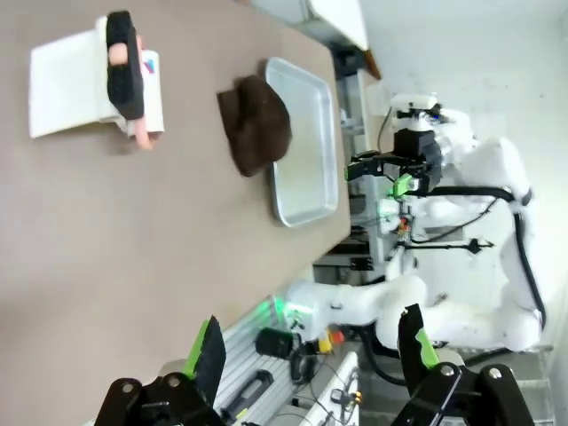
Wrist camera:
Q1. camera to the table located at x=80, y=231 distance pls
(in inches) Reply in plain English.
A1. It's 12.3 inches away.

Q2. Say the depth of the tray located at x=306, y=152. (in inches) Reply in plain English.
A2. Maybe 30.2 inches.

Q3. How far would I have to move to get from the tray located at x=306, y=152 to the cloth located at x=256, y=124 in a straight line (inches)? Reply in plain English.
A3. Close to 10.3 inches.

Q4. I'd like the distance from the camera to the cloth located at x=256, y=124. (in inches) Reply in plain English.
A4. It's roughly 20.8 inches from the lens.

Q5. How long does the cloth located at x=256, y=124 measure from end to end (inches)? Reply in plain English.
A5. Best guess, 6.6 inches.

